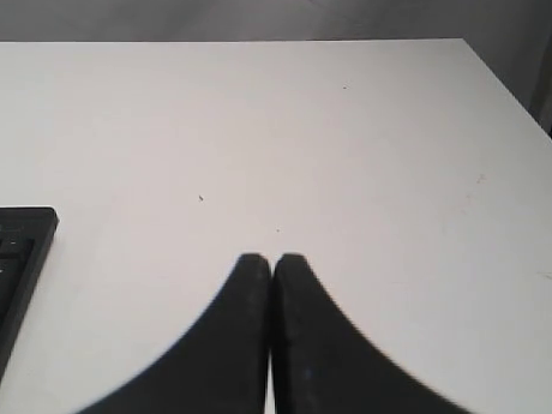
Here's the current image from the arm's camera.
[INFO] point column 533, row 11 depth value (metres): 0.861
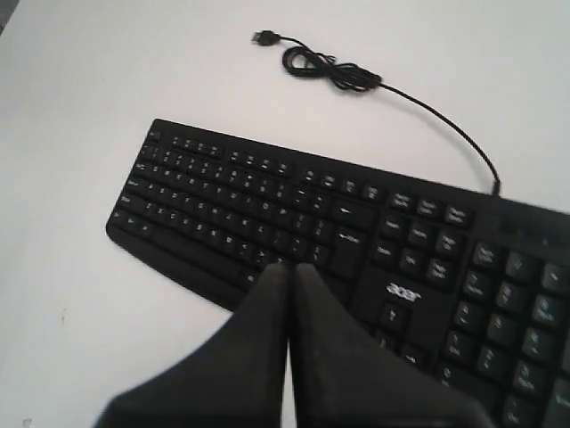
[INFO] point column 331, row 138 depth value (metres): 0.391
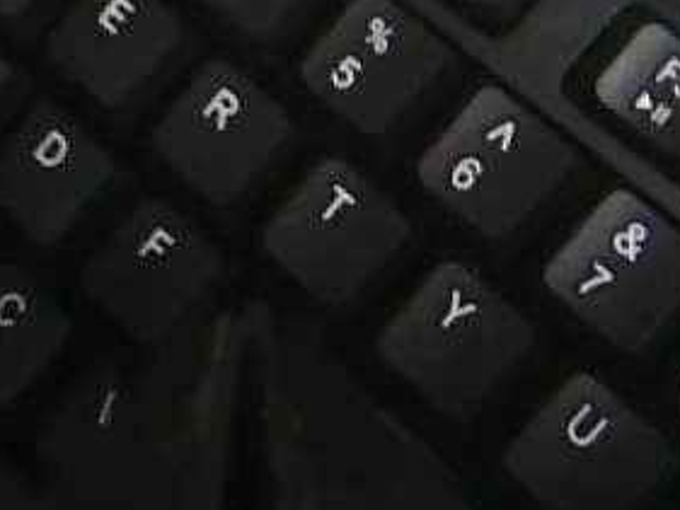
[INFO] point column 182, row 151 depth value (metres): 0.150
